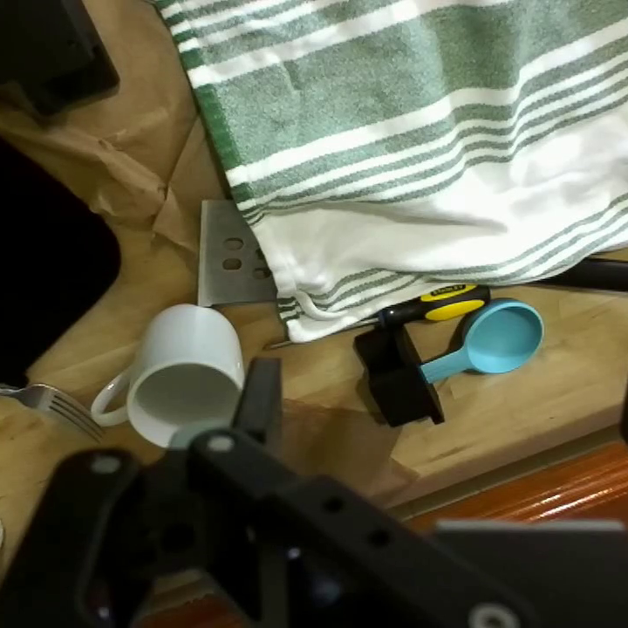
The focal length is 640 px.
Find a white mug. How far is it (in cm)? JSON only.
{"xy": [160, 376], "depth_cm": 46.8}
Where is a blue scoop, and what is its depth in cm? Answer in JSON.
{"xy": [501, 338], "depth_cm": 57.0}
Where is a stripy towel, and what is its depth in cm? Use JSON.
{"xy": [467, 140], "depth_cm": 47.6}
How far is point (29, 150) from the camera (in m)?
0.434
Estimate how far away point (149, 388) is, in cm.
46.4
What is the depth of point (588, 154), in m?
0.502
